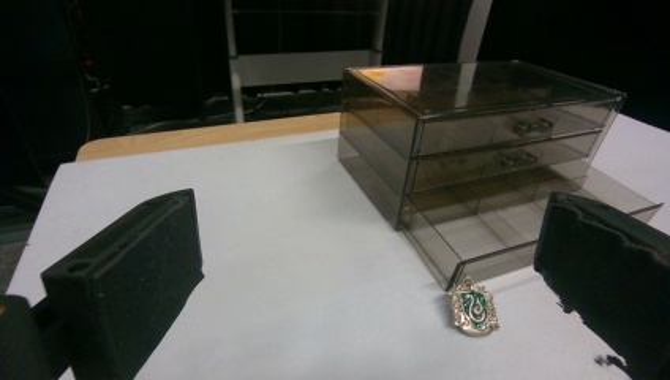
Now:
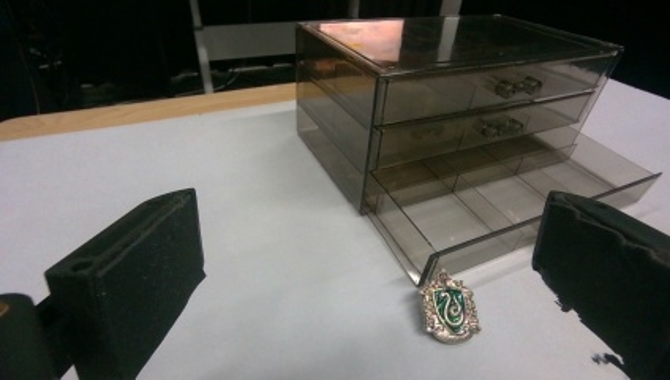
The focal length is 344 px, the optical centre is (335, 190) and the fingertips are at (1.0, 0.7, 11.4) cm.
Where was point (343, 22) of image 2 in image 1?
[382, 68]
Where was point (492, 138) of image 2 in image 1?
[510, 169]
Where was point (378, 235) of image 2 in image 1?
[411, 247]
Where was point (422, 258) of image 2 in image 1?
[450, 267]
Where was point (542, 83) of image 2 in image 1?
[553, 124]
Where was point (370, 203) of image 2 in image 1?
[404, 221]
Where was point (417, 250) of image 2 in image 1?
[446, 260]
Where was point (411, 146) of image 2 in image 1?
[439, 173]
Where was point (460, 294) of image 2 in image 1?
[482, 297]
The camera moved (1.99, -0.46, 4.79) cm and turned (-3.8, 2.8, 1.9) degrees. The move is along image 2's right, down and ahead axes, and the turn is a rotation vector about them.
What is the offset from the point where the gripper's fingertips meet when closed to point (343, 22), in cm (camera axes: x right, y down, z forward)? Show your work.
In image 1: (382, 68)
Lens distortion: small
Corrected for the turn = (382, 68) rotated by (3.8, -2.8, -1.9) degrees = (361, 41)
Disparity in y = 41 − 22 = 19 px
Pixels from centre = 41 − 190 = -149 px
Depth = (focal length × move down − pixels from centre × move ahead) ÷ disparity = (344 × (-0.46) − (-149) × 4.79) ÷ 19 = (-158.24 − (-713.71)) ÷ 19 = 555.47 ÷ 19 = 29.2 cm
Right of the camera = (x − centre x) × depth ÷ focal length = (343 − 335) × 29.2 ÷ 344 = 0.7 cm
Down from the camera = (y − centre y) × depth ÷ focal length = (22 − 190) × 29.2 ÷ 344 = -14.3 cm
From the fingertips = (right, down, depth) − fingertips = (0.7, -14.3, 29.2) − (1.0, 0.7, 11.4) = (-0.3, -15.0, 17.8) cm
Between the fingers? no
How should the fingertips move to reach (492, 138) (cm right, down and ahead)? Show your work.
In image 1: (510, 169)
Lens distortion: small
Corrected for the turn = (510, 169) rotated by (3.8, -2.8, -1.9) degrees = (489, 141)
Disparity in x = 489 − 492 = -3 px, too small to triangulate
Estimated depth ≈ 26.2 cm
Right of the camera = (x − centre x) × depth ÷ focal length = (492 − 335) × 26.2 ÷ 344 = 12.0 cm
Down from the camera = (y − centre y) × depth ÷ focal length = (138 − 190) × 26.2 ÷ 344 = -4.0 cm
From the fingertips = (right, down, depth) − fingertips = (12.0, -4.0, 26.2) − (1.0, 0.7, 11.4) = (11.0, -4.7, 14.8) cm
Between the fingers? no
